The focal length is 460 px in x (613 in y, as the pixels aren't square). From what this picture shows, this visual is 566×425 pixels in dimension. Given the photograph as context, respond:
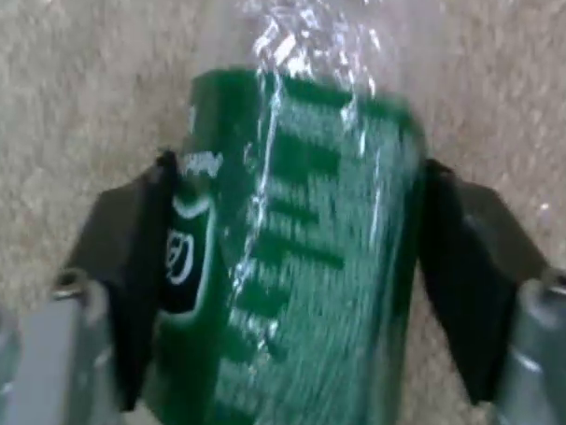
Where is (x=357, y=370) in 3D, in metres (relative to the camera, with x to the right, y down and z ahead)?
(0.015, 0.024, 0.095)

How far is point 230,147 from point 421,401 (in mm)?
79

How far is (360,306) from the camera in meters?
0.096

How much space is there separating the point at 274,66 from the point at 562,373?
6.8 centimetres

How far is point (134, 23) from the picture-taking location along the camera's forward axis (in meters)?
0.134

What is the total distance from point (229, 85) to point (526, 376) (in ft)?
0.237

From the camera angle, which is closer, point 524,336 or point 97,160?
point 524,336

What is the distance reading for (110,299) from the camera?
80mm

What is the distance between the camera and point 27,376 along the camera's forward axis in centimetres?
6.3

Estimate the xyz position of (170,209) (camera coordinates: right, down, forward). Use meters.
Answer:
(-0.027, 0.000, 0.108)

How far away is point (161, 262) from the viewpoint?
0.334 feet

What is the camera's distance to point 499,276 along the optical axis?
0.289 feet

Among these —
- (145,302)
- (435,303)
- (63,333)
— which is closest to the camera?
(63,333)

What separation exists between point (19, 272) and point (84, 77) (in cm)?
4.8

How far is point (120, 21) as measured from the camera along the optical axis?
134mm

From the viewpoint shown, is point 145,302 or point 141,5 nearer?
point 145,302

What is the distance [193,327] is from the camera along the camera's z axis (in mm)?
96

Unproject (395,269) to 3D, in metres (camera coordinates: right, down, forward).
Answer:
(0.024, 0.009, 0.102)

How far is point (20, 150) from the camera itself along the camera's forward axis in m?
0.131

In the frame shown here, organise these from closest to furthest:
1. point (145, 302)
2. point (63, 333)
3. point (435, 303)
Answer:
point (63, 333) → point (145, 302) → point (435, 303)

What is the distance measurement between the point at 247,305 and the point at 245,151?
2.4cm

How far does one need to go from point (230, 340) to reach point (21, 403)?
0.136 ft
